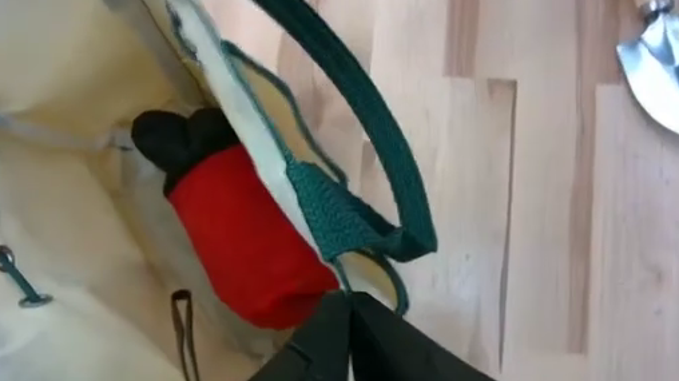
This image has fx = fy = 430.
Viewed from the camera, which direction does the trowel seen at (678, 58) move if it trades places with the dark strap seen at (352, 229): left or right?
Answer:
left
A curtain drawn across the picture starting from the left side would cover which first, the dark strap seen at (352, 229) or the trowel seen at (678, 58)?
Answer:
the dark strap
Measuring x from the photo's centre, increasing to the left, is the bag seen at (22, 75)'s horizontal error positive or negative?
Answer:
positive
If the dark strap seen at (352, 229) is ranked as more distant from the camera than the trowel seen at (678, 58), is that ranking wrong or correct?
Answer:
wrong
If both were the same real size, which would look smaller in the photo: the trowel seen at (678, 58) or the dark strap seen at (352, 229)?
Answer:
the trowel
